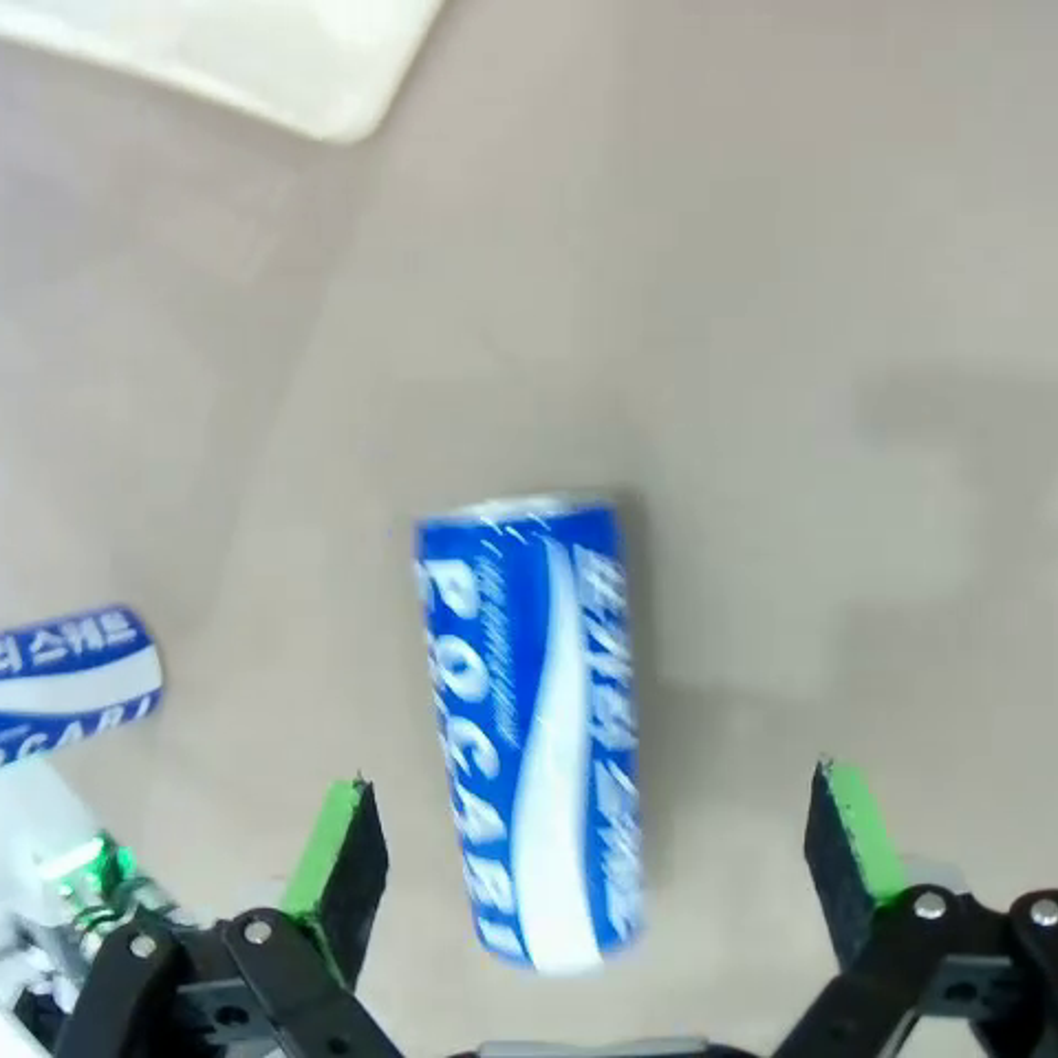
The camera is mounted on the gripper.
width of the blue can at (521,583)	0.05 meters.
